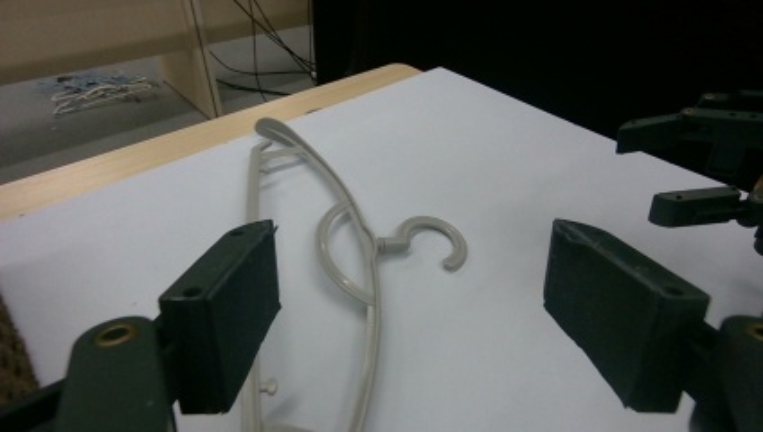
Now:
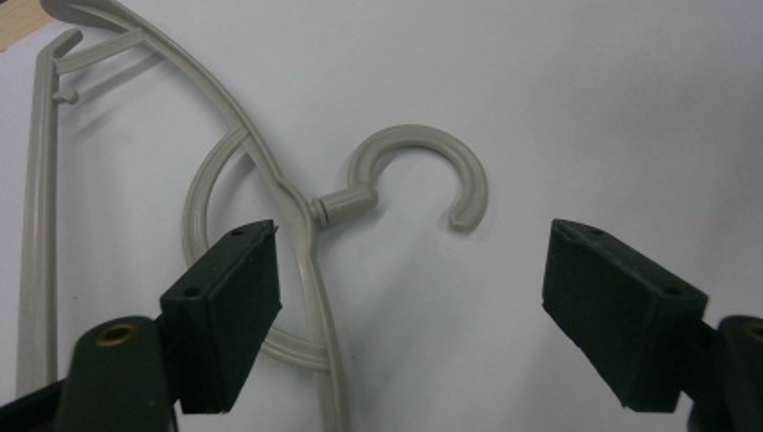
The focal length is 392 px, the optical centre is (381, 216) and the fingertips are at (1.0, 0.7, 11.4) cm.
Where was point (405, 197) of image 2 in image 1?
[423, 250]
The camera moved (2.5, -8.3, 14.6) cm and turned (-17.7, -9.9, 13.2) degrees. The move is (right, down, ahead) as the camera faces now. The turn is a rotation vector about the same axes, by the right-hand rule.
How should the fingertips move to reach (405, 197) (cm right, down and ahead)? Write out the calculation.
Same point in image 1: (423, 250)
Lens distortion: small
Corrected for the turn = (423, 250) rotated by (17.7, 9.9, -13.2) degrees = (488, 108)
Disparity in y = 108 − 197 = -89 px
Pixels from centre = 108 − 216 = -108 px
Depth = (focal length × move down − pixels from centre × move ahead) / disparity = (392 × (-8.3) − (-108) × 14.6) / (-89) = (-3253.6 − (-1576.8)) / (-89) = -1676.8 / (-89) = 18.8 cm
Right of the camera = (x − centre x) × depth / focal length = (405 − 381) × 18.8 / 392 = 1.2 cm
Down from the camera = (y − centre y) × depth / focal length = (197 − 216) × 18.8 / 392 = -0.9 cm
Offset = (right, down, depth) − fingertips = (1.2, -0.9, 18.8) − (1.0, 0.7, 11.4) = (0.2, -1.6, 7.4) cm
Between the fingers? no
